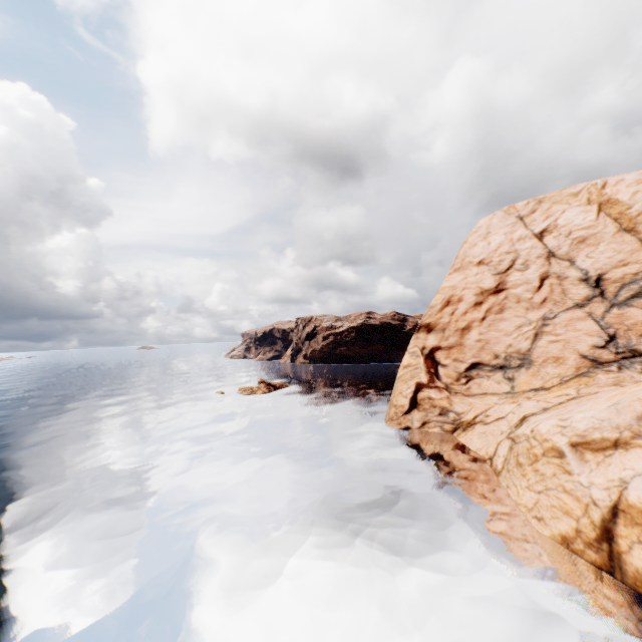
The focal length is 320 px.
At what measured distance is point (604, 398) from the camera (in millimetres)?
19750

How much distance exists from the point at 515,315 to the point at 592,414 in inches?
913

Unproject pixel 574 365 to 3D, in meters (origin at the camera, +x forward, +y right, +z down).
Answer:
(31.58, 24.92, 4.39)

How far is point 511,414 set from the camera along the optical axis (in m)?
27.0

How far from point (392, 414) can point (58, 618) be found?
2924cm

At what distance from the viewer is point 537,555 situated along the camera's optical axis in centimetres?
1464

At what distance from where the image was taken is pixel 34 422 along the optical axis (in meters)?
42.4

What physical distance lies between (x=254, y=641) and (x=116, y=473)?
19839 mm

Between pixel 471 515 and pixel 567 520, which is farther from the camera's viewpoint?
pixel 471 515

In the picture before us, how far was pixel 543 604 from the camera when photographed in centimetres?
1212

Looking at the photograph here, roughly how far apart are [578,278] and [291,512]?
37763mm

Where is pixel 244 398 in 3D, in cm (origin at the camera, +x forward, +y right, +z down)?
(5225, -1249, 1265)

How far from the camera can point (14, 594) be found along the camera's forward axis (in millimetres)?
13656

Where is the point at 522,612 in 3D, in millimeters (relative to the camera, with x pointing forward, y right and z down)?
(11828, 7411, 10738)

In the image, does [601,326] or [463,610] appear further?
[601,326]

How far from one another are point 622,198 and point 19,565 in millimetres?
54975

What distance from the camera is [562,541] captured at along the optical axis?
50.1 ft

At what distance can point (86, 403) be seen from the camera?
53.5 meters

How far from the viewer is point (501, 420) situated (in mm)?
27672

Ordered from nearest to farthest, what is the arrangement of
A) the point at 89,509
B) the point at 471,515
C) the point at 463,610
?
the point at 463,610, the point at 471,515, the point at 89,509

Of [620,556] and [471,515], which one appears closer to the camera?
[620,556]

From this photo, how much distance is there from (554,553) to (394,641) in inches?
356

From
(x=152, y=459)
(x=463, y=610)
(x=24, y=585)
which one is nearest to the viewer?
(x=463, y=610)
